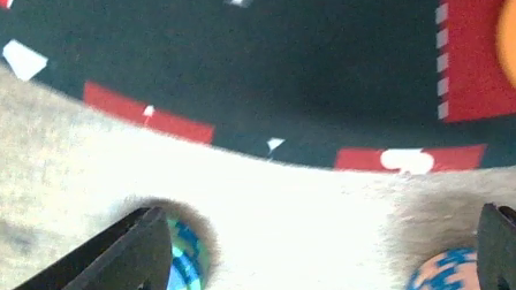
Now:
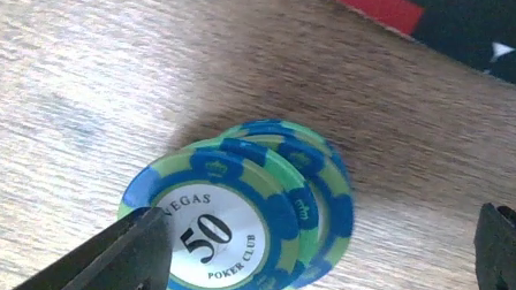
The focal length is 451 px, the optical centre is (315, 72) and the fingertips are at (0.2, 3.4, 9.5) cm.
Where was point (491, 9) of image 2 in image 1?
[259, 118]
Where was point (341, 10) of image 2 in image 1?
[162, 136]
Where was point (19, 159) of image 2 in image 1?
out of view
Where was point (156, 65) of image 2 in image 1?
[59, 188]
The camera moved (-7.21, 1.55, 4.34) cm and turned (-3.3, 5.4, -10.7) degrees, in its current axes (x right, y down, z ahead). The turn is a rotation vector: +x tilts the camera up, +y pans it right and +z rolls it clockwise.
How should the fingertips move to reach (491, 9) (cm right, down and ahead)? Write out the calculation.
In image 1: (259, 118)
Lens distortion: small
Corrected for the turn = (259, 118) rotated by (3.3, -5.4, 10.7) degrees = (210, 77)
Shift in x = 210 - 491 = -281 px
Pixels from centre = 210 - 315 = -105 px
Depth = (focal length · move right - pixels from centre · move ahead) / shift = (451 · (-7.21) - (-105) · 4.34) / (-281) = (-3251.71 - (-455.7)) / (-281) = -2796.01 / (-281) = 10.0 cm
Right of the camera = (x - centre x) · depth / focal length = (491 - 315) · 10.0 / 451 = 3.9 cm
Down from the camera = (y - centre y) · depth / focal length = (9 - 72) · 10.0 / 451 = -1.4 cm
From the fingertips = (right, down, depth) - fingertips = (3.9, -1.4, 10.0) - (0.2, 3.4, 9.5) = (3.7, -4.8, 0.5) cm
Between the fingers? no
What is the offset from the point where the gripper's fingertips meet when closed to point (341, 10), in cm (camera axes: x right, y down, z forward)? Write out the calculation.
In image 1: (162, 136)
Lens distortion: small
Corrected for the turn = (162, 136) rotated by (3.3, -5.4, 10.7) degrees = (107, 77)
Shift in x = 107 - 341 = -234 px
Pixels from centre = 107 - 315 = -208 px
Depth = (focal length · move right - pixels from centre · move ahead) / shift = (451 · (-7.21) - (-208) · 4.34) / (-234) = (-3251.71 - (-902.72)) / (-234) = -2348.99 / (-234) = 10.0 cm
Right of the camera = (x - centre x) · depth / focal length = (341 - 315) · 10.0 / 451 = 0.6 cm
Down from the camera = (y - centre y) · depth / focal length = (10 - 72) · 10.0 / 451 = -1.4 cm
From the fingertips = (right, down, depth) - fingertips = (0.6, -1.4, 10.0) - (0.2, 3.4, 9.5) = (0.4, -4.8, 0.5) cm
Between the fingers? no
